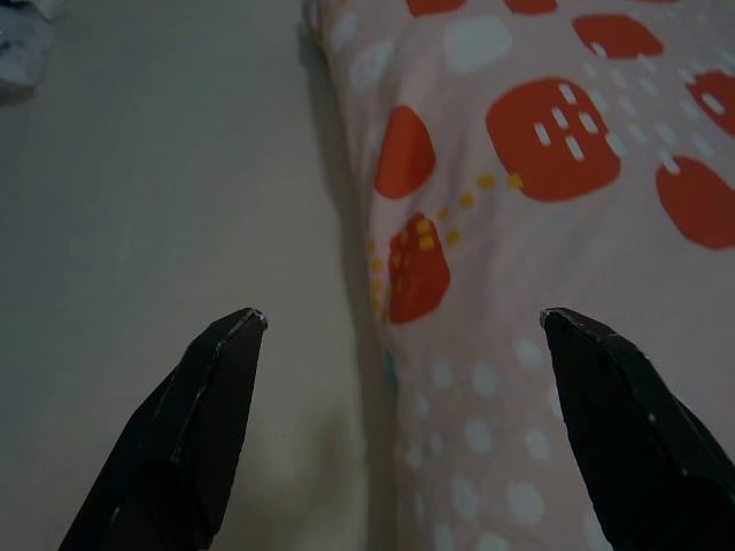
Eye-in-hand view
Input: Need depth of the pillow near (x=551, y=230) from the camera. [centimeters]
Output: Approximately 23.8 cm.
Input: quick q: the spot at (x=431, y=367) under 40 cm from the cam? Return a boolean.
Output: True
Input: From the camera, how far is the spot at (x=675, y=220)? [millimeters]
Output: Approximately 229 mm.
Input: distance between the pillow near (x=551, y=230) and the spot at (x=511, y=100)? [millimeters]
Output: Approximately 100 mm.
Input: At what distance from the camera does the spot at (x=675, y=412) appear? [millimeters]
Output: Approximately 72 mm.
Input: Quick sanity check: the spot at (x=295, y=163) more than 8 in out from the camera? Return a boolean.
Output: True
